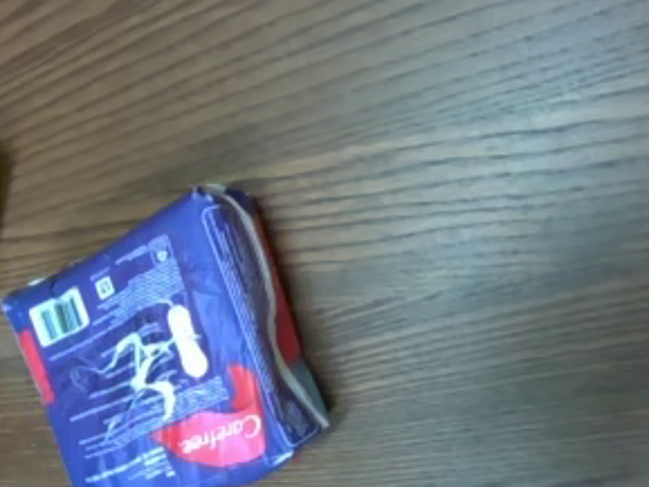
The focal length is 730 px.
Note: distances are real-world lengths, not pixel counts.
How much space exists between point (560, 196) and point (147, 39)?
21.7 centimetres

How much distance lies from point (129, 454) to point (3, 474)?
14.9 centimetres

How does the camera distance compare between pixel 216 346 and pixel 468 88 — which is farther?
pixel 468 88

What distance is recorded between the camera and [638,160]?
1.008 ft

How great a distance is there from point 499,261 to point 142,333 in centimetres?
16.0

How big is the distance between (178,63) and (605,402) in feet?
0.846

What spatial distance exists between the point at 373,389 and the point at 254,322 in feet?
0.255

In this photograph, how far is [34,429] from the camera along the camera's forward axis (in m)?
0.411

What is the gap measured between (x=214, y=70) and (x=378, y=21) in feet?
0.278

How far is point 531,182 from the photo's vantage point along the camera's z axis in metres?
0.321

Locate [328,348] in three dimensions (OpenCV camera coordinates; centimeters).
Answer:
(0.2, 5.2, 35.3)

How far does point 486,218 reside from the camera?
12.88 inches

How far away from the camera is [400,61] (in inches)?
13.19

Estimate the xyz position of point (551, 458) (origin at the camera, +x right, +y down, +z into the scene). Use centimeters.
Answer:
(10.1, 9.7, 32.4)

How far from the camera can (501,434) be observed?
33.0cm

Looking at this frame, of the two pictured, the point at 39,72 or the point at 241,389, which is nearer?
the point at 241,389

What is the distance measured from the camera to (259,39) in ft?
1.166

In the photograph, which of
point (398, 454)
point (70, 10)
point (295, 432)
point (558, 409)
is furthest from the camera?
point (70, 10)

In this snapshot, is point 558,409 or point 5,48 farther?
point 5,48

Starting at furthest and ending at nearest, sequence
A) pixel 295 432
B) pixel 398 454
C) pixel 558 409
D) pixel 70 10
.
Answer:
pixel 70 10
pixel 398 454
pixel 558 409
pixel 295 432

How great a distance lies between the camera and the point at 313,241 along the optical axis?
0.353m

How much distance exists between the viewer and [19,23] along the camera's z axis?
397mm

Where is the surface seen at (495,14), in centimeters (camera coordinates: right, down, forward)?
(7.4, -9.9, 32.2)
